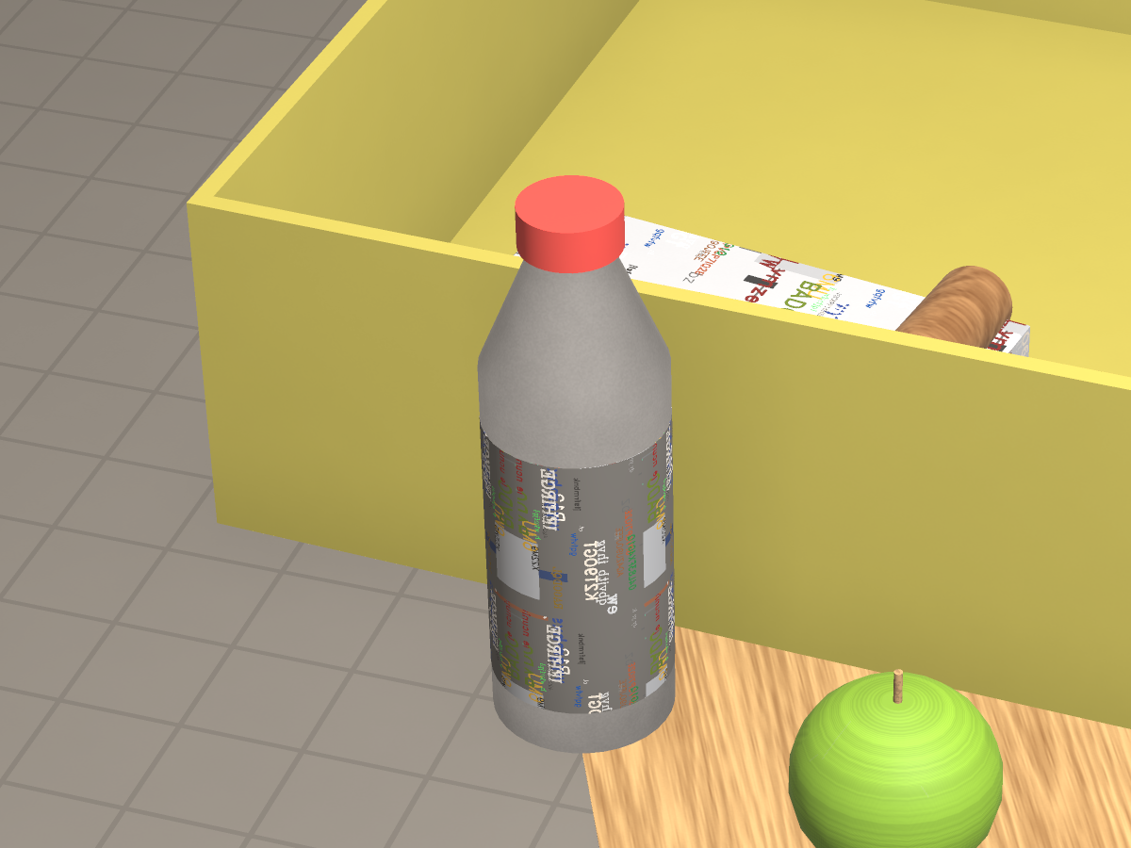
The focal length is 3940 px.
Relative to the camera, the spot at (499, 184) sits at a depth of 1.41 metres.
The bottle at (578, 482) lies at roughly 1.10 metres from the camera.
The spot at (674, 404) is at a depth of 1.16 metres.
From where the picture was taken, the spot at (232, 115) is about 1.46 metres away.
